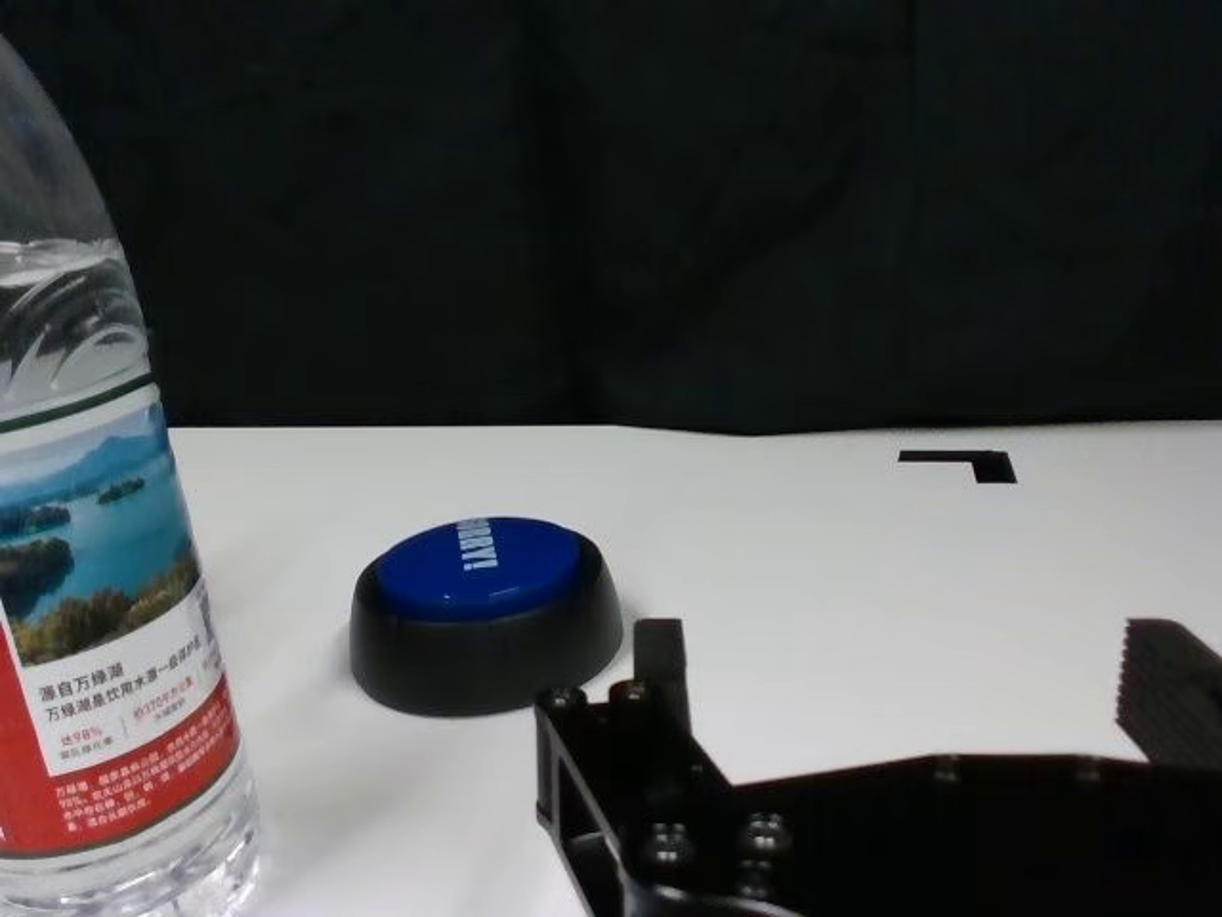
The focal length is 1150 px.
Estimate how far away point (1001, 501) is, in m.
0.469
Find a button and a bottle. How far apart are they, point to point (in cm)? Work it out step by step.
Button: pixel (482, 600), depth: about 33.7 cm
Bottle: pixel (96, 572), depth: about 22.4 cm
Offset in the image plane: about 6.2 cm
Depth offset = 33.7 - 22.4 = 11.3 cm
Straight-line distance = sqrt(offset in the image plane^2 + depth offset^2) = sqrt(6.2^2 + 11.3^2) = 12.9 cm
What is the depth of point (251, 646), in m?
0.397
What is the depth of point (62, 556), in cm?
21.9
